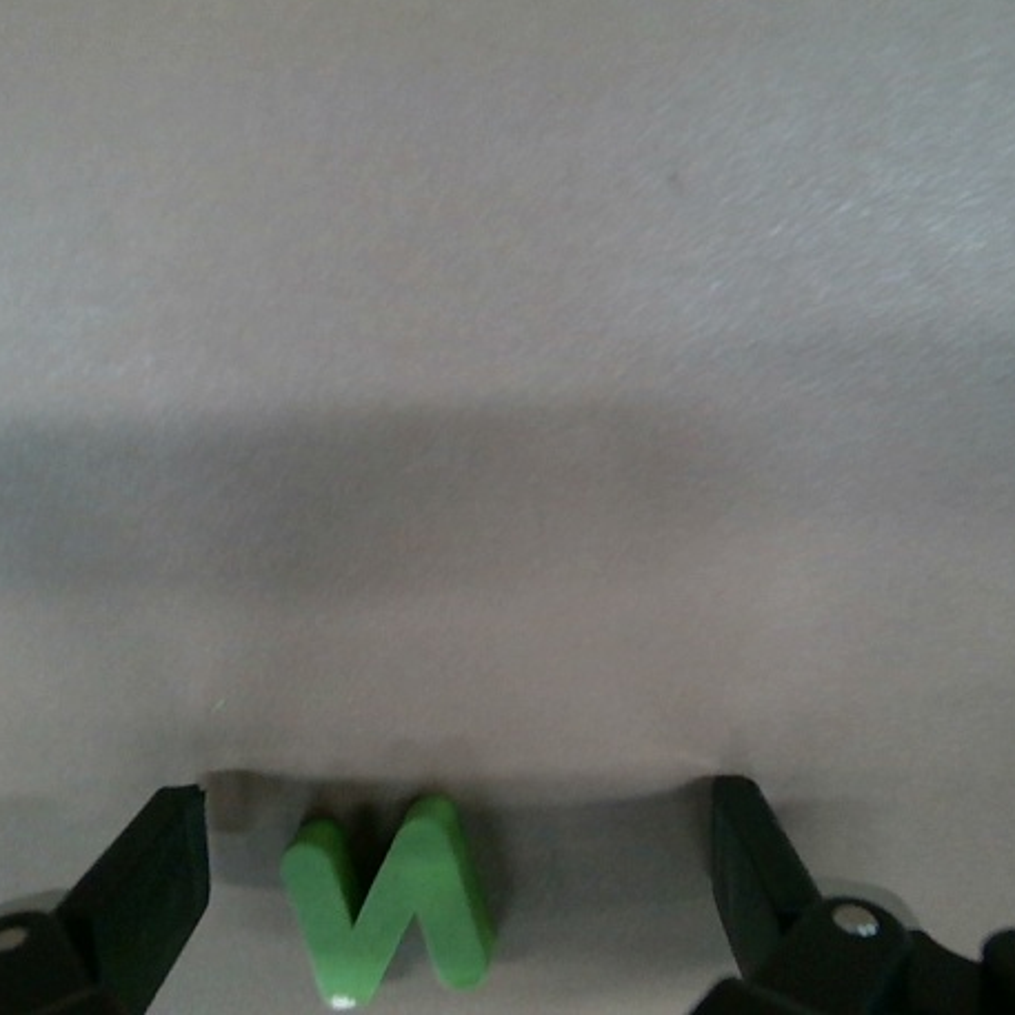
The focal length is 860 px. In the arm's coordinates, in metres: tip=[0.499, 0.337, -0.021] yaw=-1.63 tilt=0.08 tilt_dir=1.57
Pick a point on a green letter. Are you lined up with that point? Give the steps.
Green letter: pixel (425, 882)
Going straight down, the gripper lands at: (459, 798)
Error right in the image ≈ -0.003 m
Error up in the image ≈ -0.003 m
Image right, in the arm's axes = (cos(yaw), sin(yaw)) = (cos(-1.63), sin(-1.63)) = (-0.059, -0.998)
Image up, in the arm's axes = (-sin(yaw), cos(yaw)) = (0.998, -0.059)
Move = error right × image right + error up × image up = -0.003 × (-0.059, -0.998) + (-0.003) × (0.998, -0.059) = (-0.003, 0.003) m
Goal = tip + move = (0.499, 0.337) + (-0.003, 0.003) = (0.496, 0.340) m
Distance to move = √((-0.003)² + 0.003²) = 0.004 m
Lined up (within 0.02 m)? 0.004 < 0.02, so yes
